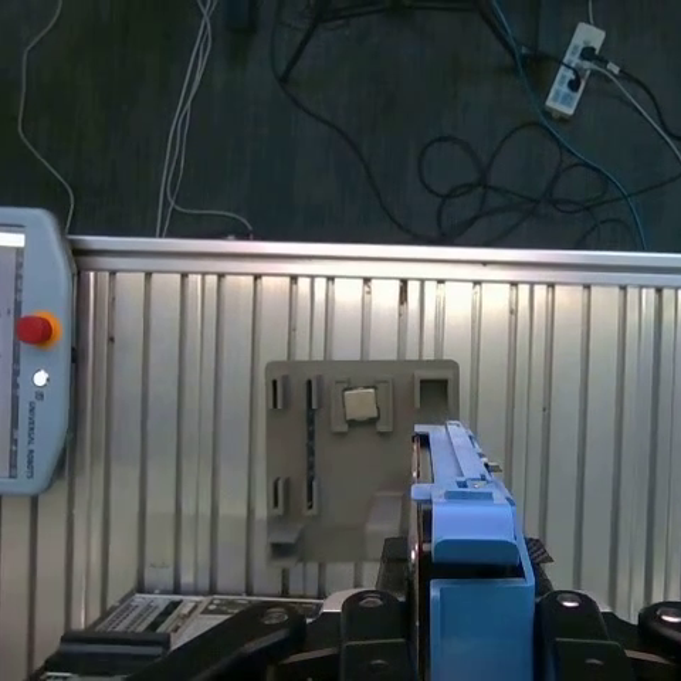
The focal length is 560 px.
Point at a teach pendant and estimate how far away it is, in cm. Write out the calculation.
Position in the image: (16, 371)
Edges: (24, 207), (24, 494)
Apparent span = 494 - 207 = 287 px
Physical span ≈ 29.4 cm
Distance = focal length × physical span / apparent span = 560 × 29.4 / 287 = 57.4 cm
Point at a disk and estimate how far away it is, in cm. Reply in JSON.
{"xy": [451, 463], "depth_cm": 16.4}
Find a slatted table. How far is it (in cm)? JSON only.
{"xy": [610, 410], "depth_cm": 61.3}
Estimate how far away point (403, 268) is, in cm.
61.3
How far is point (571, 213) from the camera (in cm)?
145.0
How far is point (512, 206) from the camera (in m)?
1.450
